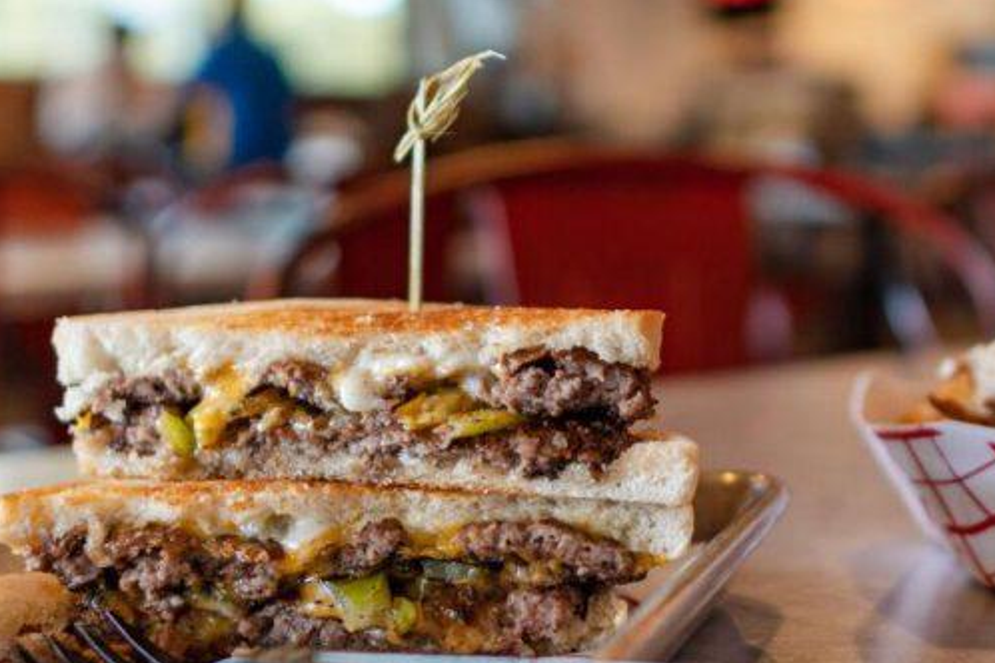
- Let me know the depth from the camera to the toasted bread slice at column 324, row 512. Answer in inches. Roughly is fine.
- 20 inches.
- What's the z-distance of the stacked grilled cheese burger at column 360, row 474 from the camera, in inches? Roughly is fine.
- 21 inches.
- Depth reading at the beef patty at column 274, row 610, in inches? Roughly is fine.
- 20 inches.
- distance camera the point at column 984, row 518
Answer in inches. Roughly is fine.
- 22 inches.
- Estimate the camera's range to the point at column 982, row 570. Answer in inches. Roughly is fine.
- 23 inches.
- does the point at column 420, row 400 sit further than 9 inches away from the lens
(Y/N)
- Y.
